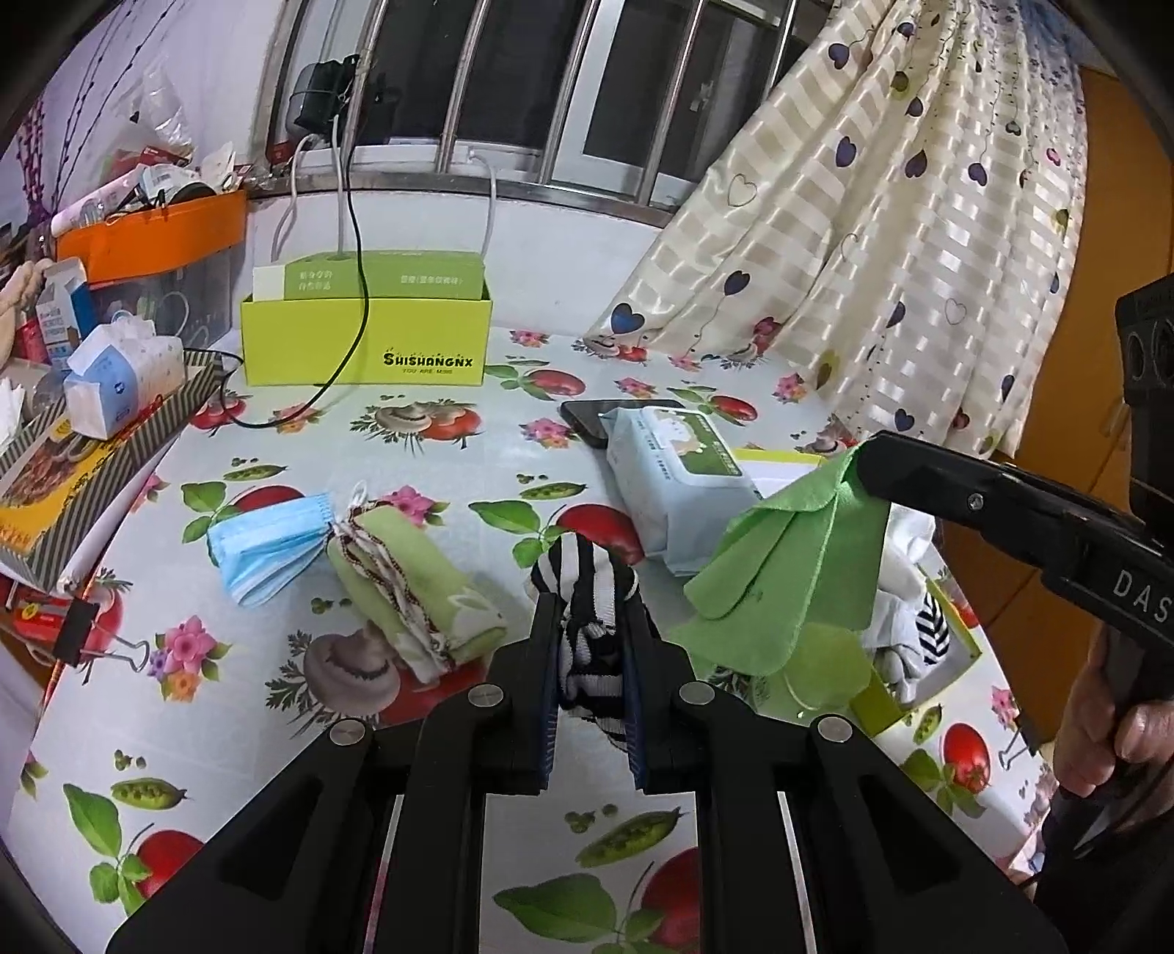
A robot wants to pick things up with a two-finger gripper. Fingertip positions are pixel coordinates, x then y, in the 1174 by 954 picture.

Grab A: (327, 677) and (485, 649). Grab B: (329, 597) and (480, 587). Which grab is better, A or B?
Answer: B

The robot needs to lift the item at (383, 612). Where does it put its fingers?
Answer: [[320, 583], [448, 546]]

